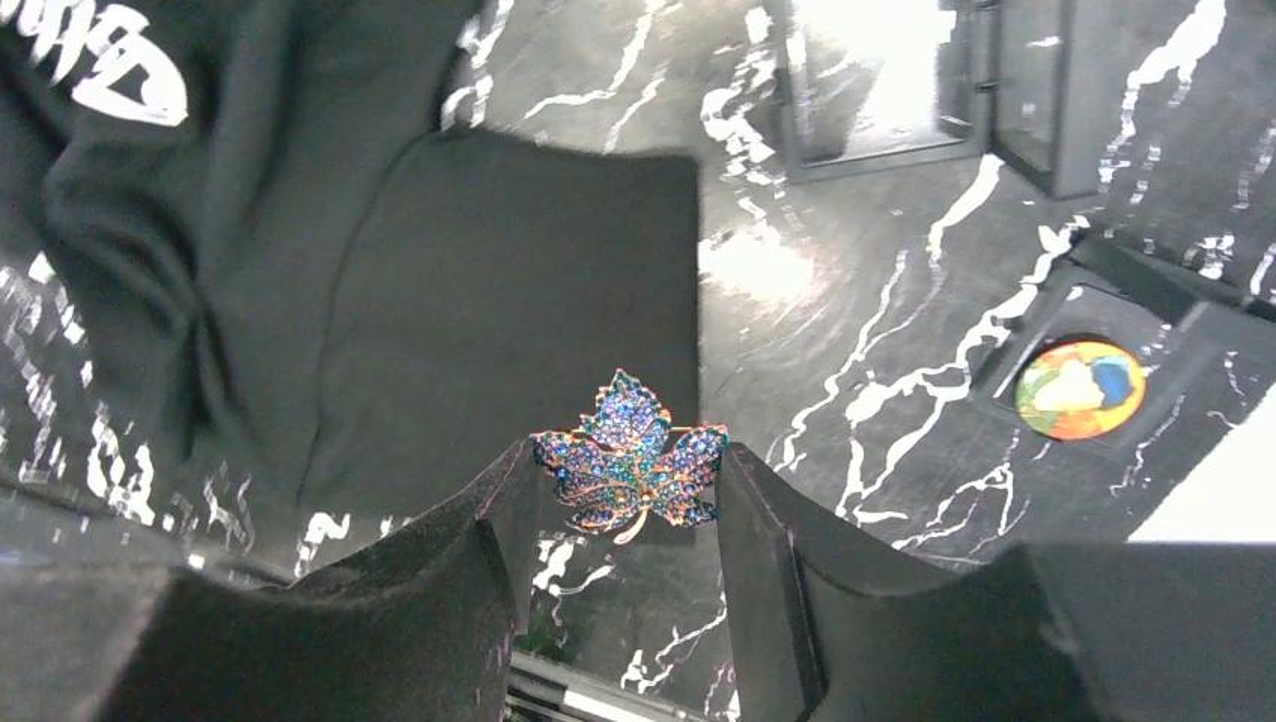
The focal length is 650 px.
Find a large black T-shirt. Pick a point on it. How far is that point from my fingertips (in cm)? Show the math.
Where the fingertips would meet: at (630, 451), depth ≈ 14.9 cm
Large black T-shirt: at (369, 286), depth ≈ 29.1 cm
Forward = object depth − fingertip depth = 29.1 − 14.9 = 14.2 cm
Right of the fingertips ≈ -11.9 cm
Down from the fingertips ≈ -5.5 cm
Distance = √(forward² + right² + down²) = √(14.2² + (-11.9)² + (-5.5)²) = 19.3 cm
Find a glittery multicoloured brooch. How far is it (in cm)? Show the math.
Location: (626, 482)
Opposite edges: (592, 533), (661, 408)
Size in the image = √((661 − 592)² + (533 − 408)²) = 143 px
Actual size ≈ 3.1 cm
Depth = focal length × actual size ÷ size in the image = 650 × 3.1 ÷ 143 = 14.1 cm
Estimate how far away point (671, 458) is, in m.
0.135
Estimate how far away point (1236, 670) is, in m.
0.030
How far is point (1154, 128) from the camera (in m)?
0.221
